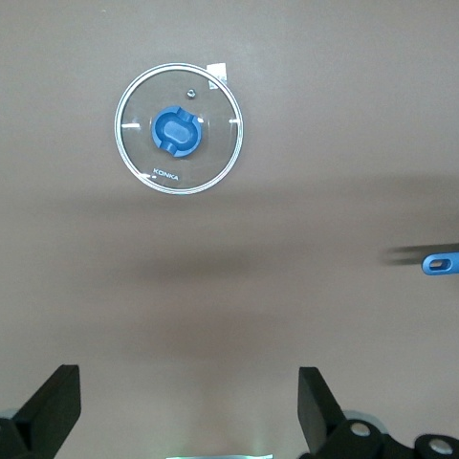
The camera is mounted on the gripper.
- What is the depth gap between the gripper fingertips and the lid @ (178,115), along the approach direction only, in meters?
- Approx. 0.300m.
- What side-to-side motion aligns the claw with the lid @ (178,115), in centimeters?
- 3.4cm to the left or so.
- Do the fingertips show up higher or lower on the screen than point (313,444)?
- In the photo, the fingertips appear higher than point (313,444).
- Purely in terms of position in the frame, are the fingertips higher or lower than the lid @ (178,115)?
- The fingertips are lower in the frame.
